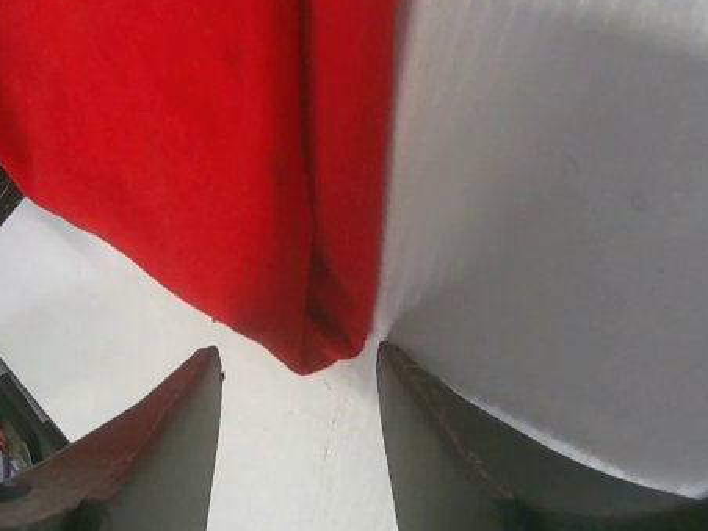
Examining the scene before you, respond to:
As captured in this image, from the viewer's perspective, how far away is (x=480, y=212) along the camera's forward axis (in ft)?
0.38

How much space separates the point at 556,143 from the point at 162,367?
0.20m

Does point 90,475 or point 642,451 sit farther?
point 642,451

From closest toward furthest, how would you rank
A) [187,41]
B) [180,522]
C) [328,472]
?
[180,522] < [187,41] < [328,472]

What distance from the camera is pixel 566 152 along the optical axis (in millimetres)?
100

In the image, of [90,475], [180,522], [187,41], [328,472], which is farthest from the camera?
[328,472]

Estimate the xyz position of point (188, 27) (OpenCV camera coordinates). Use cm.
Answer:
(-3.8, -5.4, 13.5)

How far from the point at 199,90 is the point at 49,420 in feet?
1.24

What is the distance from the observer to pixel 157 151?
0.523ft

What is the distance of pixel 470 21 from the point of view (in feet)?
0.33

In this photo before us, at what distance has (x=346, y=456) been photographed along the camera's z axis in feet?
0.60

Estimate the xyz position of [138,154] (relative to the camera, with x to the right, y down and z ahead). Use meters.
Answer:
(-0.061, -0.031, 0.166)

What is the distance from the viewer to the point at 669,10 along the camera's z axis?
3.29 inches

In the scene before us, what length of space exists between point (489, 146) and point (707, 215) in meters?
0.04

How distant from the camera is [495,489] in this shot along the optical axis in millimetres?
68

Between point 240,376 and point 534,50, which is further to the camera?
point 240,376

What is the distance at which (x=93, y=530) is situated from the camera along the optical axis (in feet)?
0.20

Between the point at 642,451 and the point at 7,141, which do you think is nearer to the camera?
the point at 642,451

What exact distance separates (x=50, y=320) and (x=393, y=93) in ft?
0.92

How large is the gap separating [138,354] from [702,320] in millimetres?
225

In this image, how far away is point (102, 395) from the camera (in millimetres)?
314

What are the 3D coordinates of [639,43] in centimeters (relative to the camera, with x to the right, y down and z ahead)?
(4.0, -3.1, 8.7)

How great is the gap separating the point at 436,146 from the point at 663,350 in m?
0.05
